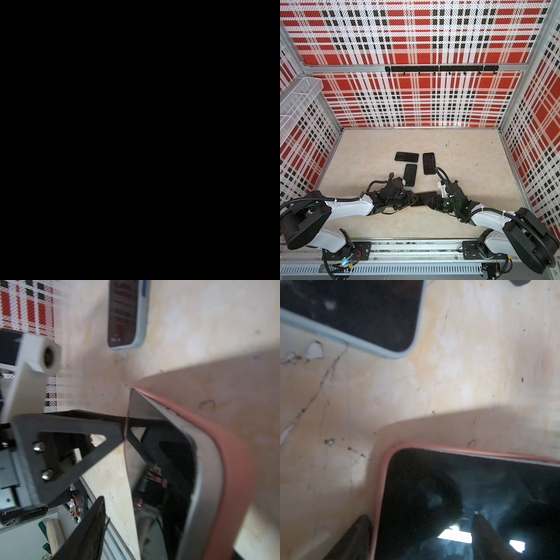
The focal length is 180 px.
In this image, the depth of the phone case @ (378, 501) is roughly 0.092 m.
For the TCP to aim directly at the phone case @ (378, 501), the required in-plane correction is 0.021 m left and 0.013 m up.
